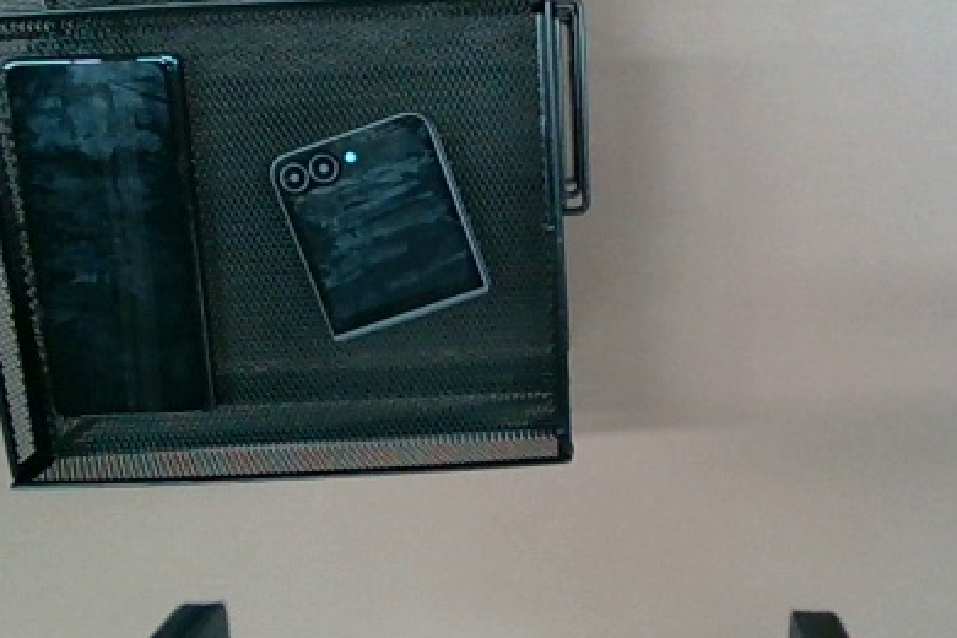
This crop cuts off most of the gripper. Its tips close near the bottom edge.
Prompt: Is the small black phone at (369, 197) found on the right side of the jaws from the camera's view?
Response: no

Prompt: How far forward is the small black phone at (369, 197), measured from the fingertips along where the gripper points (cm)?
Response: 26.6

